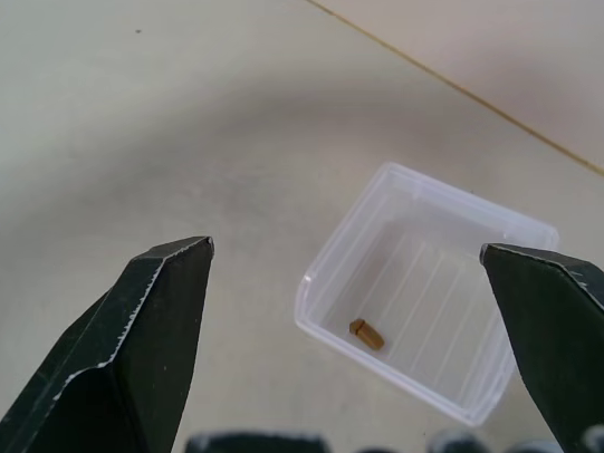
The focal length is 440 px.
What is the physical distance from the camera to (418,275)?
0.860ft

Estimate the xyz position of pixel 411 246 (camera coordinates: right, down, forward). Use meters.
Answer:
(0.067, 0.012, 0.272)

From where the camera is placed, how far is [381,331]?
244mm

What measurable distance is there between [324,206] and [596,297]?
0.23 m

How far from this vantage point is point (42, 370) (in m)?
0.06

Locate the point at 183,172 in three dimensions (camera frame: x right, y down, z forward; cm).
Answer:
(-8.4, -3.9, 31.8)

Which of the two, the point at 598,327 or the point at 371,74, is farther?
the point at 371,74

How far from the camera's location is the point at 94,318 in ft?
0.21

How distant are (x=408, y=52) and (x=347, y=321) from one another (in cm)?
25.4

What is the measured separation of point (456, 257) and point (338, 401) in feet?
0.36

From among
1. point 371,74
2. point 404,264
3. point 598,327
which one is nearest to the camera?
point 598,327

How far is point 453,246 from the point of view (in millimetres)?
270

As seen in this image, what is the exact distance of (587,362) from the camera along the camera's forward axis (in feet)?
0.22

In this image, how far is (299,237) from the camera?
11.08 inches

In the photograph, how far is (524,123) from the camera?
323 mm

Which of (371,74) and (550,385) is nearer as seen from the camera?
(550,385)

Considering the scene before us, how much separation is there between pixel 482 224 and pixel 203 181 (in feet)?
0.62

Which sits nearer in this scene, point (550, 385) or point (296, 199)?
point (550, 385)

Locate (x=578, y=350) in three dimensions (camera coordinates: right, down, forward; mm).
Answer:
(44, 20, 70)

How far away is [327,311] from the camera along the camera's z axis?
25.0 centimetres

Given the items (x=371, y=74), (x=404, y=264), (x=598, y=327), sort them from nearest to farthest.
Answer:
(x=598, y=327) < (x=404, y=264) < (x=371, y=74)

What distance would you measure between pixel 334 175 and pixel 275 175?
0.04 metres

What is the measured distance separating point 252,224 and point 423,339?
125mm
